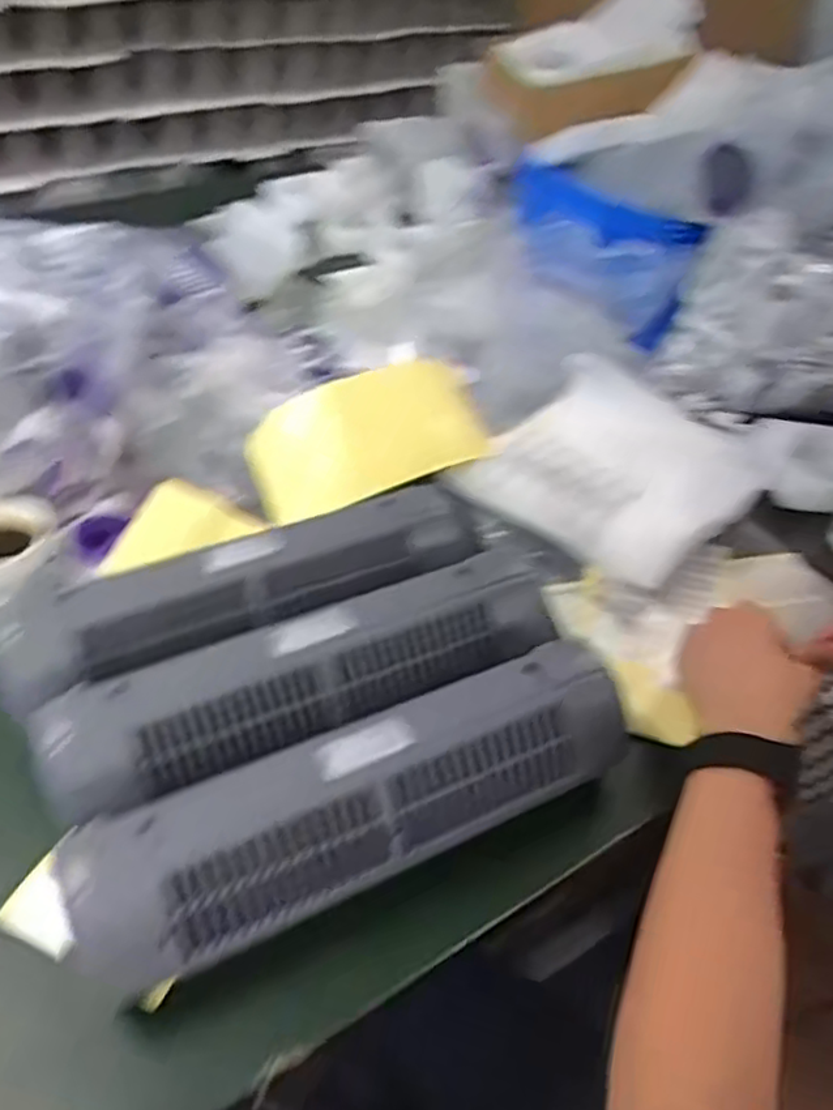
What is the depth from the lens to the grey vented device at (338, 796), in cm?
43.5
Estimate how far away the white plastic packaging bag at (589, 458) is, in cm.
72.0
